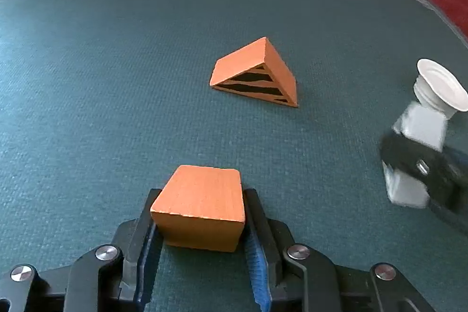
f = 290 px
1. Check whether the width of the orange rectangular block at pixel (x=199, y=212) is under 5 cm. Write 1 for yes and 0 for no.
1
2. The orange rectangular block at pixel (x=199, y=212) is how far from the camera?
about 9.2 cm
